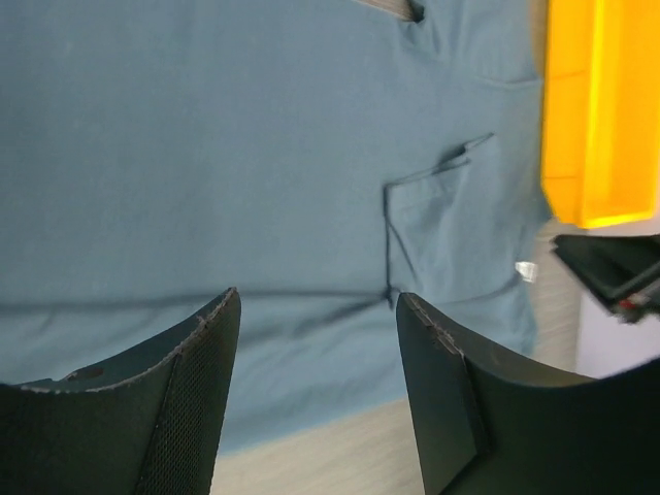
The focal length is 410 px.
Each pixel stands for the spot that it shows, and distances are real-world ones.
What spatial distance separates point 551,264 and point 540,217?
78mm

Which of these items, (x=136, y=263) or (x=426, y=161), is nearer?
(x=136, y=263)

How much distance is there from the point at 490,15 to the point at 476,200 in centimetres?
19.8

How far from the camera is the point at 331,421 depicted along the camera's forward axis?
0.36m

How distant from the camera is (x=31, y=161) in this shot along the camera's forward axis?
0.712ft

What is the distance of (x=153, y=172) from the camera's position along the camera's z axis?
253 mm

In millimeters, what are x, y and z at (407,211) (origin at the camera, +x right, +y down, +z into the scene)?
(73, -36, 386)

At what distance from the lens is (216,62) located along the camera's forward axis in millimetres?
269

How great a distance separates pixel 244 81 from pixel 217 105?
1.09 inches

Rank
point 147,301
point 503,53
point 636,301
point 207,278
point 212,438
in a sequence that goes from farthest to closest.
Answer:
point 503,53 > point 636,301 > point 207,278 > point 147,301 > point 212,438

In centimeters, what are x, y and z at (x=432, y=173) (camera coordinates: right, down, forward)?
(10.1, -7.6, 40.2)

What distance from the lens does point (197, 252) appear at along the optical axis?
275 millimetres

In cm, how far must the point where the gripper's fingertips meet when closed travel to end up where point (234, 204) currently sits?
16.0

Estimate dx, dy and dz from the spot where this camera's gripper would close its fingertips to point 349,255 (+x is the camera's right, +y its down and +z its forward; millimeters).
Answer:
(19, -13, 202)

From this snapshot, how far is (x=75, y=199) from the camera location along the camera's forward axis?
0.756ft

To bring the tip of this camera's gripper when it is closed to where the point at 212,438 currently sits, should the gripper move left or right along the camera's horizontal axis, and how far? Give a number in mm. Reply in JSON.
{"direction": "left", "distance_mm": 29}

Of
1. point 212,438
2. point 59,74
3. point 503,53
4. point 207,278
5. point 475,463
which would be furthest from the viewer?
point 503,53

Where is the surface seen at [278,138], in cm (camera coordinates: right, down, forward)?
(-3.9, -8.3, 30.2)

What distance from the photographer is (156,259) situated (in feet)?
0.85

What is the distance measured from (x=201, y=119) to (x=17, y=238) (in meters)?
0.13

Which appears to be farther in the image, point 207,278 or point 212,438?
point 207,278

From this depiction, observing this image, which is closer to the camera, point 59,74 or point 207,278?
point 59,74

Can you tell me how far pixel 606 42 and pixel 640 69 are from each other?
0.07m

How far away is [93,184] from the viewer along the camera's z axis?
0.23m

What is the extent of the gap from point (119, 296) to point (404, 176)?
25.9 cm

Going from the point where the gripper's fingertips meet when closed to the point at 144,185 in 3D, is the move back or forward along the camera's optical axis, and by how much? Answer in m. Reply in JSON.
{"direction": "forward", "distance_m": 0.102}

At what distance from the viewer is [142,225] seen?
0.25 metres
